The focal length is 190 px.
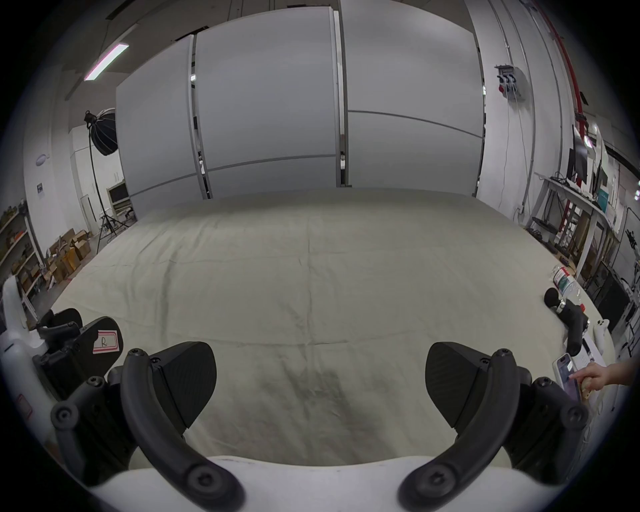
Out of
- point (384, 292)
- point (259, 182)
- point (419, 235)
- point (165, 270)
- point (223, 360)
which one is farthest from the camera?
point (259, 182)

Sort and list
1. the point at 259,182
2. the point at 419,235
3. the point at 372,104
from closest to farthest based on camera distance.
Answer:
the point at 419,235, the point at 372,104, the point at 259,182

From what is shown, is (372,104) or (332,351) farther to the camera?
(372,104)

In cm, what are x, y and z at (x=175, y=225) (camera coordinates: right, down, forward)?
(-57.5, -12.4, 60.7)

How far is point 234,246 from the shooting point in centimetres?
44.7

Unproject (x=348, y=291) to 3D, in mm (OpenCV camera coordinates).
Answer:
(47, 58, 313)

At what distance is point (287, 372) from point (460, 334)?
0.253m

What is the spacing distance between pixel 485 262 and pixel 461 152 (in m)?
1.309

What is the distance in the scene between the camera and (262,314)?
0.277 metres

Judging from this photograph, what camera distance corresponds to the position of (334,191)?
0.823 meters

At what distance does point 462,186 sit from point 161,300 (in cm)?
190.5

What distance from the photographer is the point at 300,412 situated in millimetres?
162

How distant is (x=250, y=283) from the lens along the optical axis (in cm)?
33.6

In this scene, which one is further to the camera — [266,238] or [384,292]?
[266,238]

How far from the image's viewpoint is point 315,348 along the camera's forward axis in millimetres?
230

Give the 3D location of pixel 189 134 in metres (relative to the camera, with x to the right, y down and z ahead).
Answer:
(-0.945, -0.879, 0.967)

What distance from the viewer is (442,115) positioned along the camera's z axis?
0.927 metres

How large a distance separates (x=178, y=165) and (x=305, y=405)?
1652 mm

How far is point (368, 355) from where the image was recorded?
21.8 cm

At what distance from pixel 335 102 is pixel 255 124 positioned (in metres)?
0.535

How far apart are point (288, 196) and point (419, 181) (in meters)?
1.019

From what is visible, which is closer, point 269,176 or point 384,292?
point 384,292

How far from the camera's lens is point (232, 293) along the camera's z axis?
314mm
